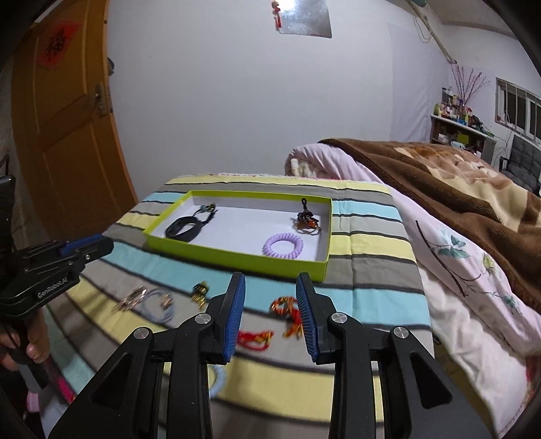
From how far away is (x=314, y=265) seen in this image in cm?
22.2

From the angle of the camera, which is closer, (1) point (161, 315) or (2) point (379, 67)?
(1) point (161, 315)

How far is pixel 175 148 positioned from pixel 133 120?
36.7cm

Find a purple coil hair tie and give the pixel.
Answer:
(283, 245)

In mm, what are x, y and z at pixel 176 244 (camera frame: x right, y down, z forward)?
(-128, 24, 269)

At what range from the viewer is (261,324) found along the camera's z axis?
198mm

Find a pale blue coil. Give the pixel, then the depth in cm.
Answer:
(158,305), 21.7 cm

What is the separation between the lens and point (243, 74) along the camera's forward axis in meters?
1.033

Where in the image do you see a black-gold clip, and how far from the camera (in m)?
[200, 292], 0.227 m

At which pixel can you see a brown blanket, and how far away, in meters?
(439, 188), 0.454 meters

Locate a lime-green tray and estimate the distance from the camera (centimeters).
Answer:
(236, 258), 24.8 centimeters

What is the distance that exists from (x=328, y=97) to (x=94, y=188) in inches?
63.83

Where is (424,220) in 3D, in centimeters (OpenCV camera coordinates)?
(34.0, -1.4, 36.4)

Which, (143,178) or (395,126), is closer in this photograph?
(143,178)

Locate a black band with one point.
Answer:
[184,229]

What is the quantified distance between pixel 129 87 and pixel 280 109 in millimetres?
1026

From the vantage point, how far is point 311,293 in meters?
0.097

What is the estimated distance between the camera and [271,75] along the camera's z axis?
1075 millimetres

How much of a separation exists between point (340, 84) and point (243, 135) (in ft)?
2.655

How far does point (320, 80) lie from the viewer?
114.5 cm

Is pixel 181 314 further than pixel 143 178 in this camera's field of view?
No

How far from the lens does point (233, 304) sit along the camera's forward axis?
3.48 inches

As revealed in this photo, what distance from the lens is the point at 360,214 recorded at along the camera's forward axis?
13.20 inches
